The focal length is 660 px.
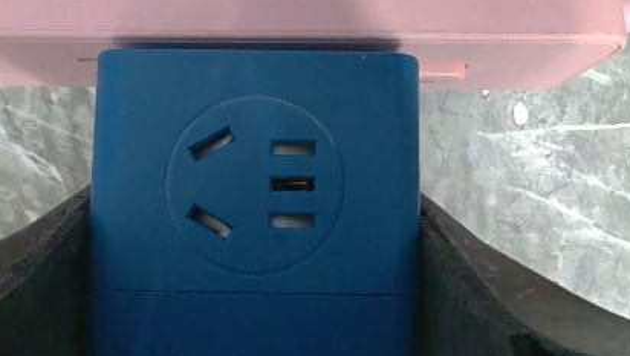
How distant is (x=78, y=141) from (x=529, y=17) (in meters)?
0.169

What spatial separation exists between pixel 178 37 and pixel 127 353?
2.25 inches

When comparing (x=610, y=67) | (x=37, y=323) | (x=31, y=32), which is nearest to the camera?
(x=37, y=323)

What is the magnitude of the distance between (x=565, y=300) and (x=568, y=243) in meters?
0.179

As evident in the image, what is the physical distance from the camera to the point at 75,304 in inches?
4.36

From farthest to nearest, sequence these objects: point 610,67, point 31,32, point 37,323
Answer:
point 610,67
point 31,32
point 37,323

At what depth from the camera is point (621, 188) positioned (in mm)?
249

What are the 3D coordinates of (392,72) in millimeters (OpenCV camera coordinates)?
(14, -19, 118)

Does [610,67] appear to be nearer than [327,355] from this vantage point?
No

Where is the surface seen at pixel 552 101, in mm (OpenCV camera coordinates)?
(84, -27, 236)

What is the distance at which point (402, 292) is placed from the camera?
0.376 feet

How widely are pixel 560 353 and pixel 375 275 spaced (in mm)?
52

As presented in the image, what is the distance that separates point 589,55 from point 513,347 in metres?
0.079

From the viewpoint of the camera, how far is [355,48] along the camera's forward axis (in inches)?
5.02

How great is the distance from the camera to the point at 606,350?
6.5 centimetres

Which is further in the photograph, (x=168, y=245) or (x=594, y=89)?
(x=594, y=89)

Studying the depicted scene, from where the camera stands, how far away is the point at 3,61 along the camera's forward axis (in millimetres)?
134

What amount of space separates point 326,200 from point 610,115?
16.3cm

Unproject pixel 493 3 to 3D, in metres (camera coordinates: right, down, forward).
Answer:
(0.034, -0.033, 0.125)

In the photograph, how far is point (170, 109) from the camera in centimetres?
11.6

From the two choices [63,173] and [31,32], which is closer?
[31,32]

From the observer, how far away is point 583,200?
0.250m

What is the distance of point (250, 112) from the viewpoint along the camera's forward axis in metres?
0.116
